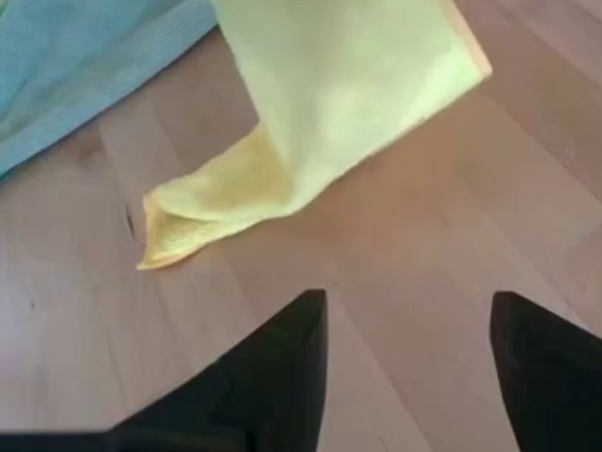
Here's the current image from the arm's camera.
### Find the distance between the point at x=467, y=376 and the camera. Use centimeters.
25.7cm

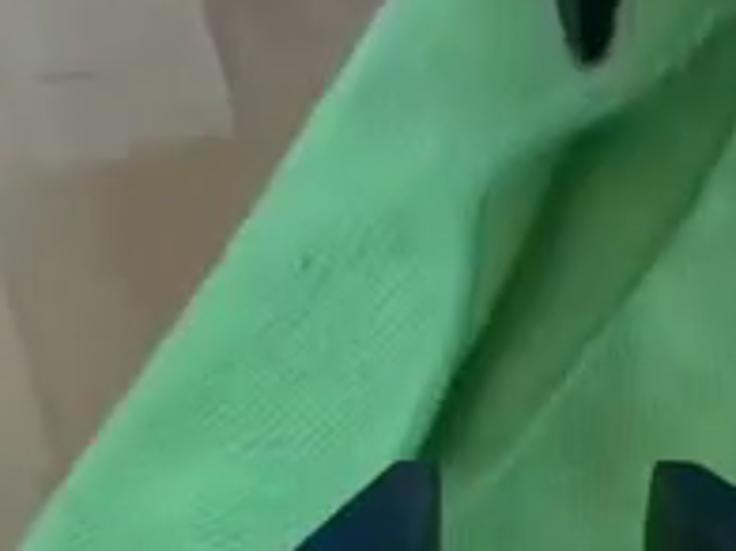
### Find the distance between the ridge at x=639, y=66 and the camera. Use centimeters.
17.9cm

